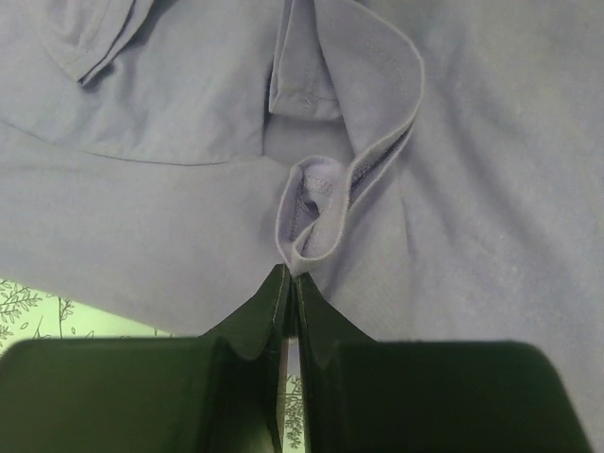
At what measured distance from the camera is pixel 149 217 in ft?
0.707

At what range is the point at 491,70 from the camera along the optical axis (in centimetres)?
17.3

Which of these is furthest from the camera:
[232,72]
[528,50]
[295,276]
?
[232,72]

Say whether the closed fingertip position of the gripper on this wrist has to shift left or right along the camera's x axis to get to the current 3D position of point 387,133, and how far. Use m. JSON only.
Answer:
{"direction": "right", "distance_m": 0.043}

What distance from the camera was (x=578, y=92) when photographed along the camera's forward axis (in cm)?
17.2

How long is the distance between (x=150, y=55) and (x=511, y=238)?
220 millimetres

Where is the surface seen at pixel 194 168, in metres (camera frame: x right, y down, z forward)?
(-0.058, -0.036, 0.214)

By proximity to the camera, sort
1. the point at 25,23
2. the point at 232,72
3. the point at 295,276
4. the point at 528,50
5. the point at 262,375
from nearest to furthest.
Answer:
the point at 262,375 → the point at 295,276 → the point at 528,50 → the point at 232,72 → the point at 25,23

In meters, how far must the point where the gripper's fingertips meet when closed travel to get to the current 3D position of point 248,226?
0.064

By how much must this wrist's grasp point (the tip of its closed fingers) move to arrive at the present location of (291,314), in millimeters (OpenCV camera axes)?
(0, 6, -45)

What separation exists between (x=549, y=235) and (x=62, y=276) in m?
0.259

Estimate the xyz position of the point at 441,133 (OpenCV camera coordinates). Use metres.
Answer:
(0.070, -0.046, 0.176)

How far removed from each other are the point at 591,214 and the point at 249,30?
0.193 meters

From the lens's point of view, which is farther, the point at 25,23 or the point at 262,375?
the point at 25,23

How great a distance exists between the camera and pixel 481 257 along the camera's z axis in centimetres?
17.0

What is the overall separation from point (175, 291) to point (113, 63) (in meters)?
0.139

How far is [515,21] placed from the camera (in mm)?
176

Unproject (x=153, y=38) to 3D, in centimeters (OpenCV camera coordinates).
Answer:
(-8.4, -11.4, 21.8)

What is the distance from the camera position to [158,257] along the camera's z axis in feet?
0.695

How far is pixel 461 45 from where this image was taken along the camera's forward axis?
17.5cm

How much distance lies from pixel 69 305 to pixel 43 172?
0.085 m

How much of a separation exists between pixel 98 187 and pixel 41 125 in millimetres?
58

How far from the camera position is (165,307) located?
20.8cm

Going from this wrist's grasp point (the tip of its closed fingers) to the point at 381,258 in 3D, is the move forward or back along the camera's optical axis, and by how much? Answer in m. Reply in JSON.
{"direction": "forward", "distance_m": 0.020}

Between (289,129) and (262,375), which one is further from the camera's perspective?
(289,129)

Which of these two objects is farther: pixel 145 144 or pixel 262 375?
pixel 145 144

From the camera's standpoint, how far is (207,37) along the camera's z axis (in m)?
0.218
